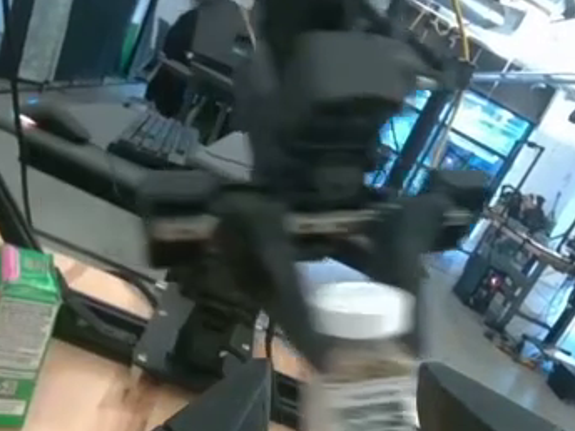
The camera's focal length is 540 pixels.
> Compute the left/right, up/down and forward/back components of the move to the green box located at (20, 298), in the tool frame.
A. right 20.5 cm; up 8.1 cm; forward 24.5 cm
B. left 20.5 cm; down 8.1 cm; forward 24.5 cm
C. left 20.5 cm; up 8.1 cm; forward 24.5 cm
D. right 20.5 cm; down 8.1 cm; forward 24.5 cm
B
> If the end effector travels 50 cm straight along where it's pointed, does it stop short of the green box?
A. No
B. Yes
A
